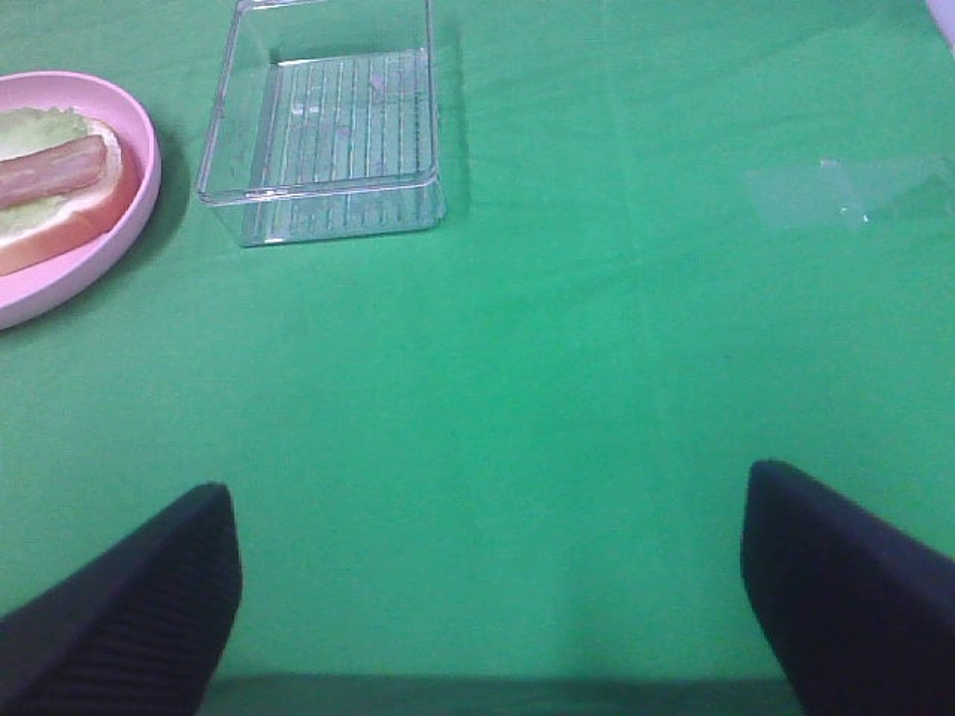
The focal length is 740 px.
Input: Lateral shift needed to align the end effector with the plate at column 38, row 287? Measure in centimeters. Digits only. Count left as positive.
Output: +22.7
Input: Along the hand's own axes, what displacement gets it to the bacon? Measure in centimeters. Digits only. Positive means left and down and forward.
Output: (+23.6, -0.3, +35.6)
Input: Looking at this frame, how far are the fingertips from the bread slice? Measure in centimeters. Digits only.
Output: 40.4
